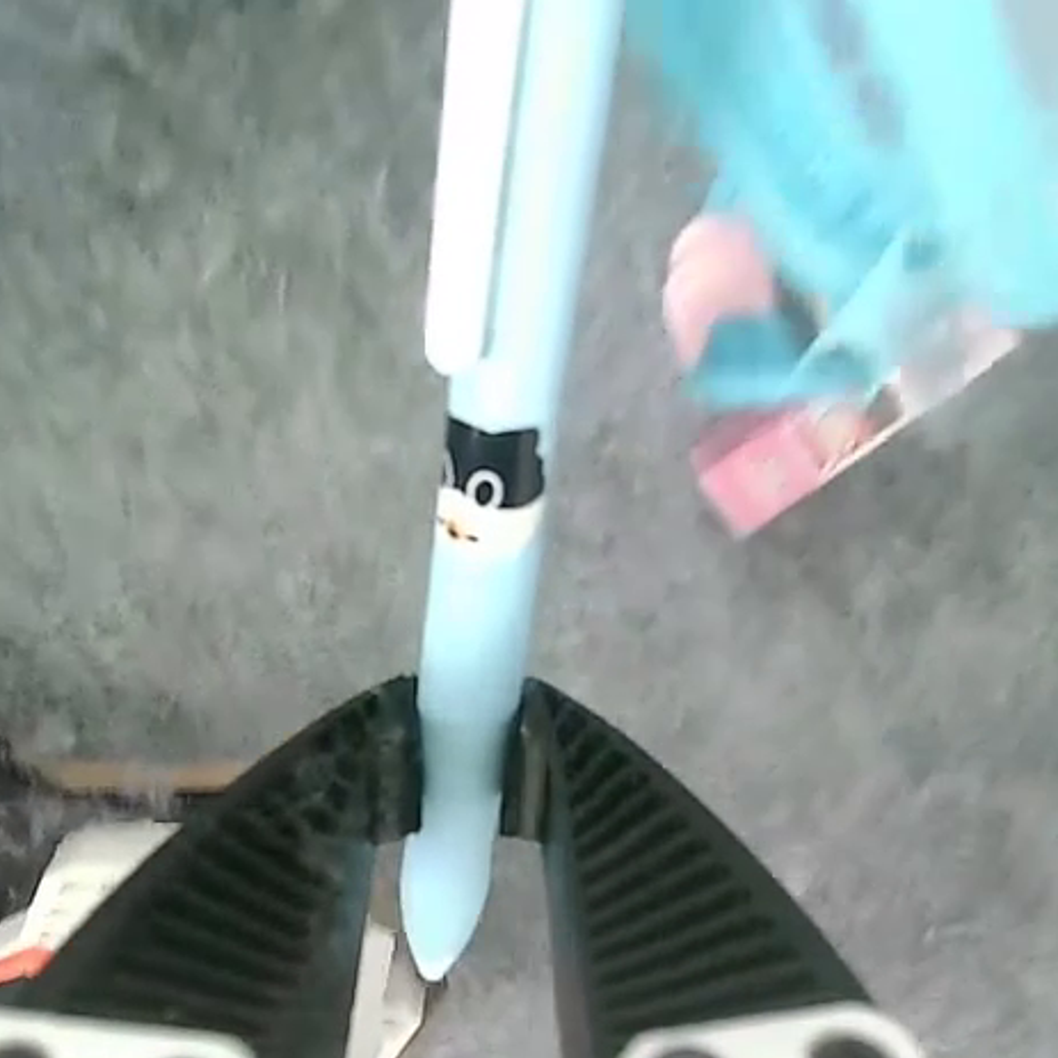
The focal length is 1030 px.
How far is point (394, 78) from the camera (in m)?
0.176
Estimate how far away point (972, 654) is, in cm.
22.3
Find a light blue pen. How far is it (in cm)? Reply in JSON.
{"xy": [529, 62], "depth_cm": 8.9}
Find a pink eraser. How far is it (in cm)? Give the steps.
Pixel: (757, 462)
Edge pixels: (706, 497), (810, 427)
Size in pixels = sqrt((810 - 706)**2 + (497 - 427)**2) = 125 px
True size ~ 2.2 cm
Depth = focal length * true size / size in pixels = 1030 * 2.2 / 125 = 18.1 cm
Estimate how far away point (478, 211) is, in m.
0.094
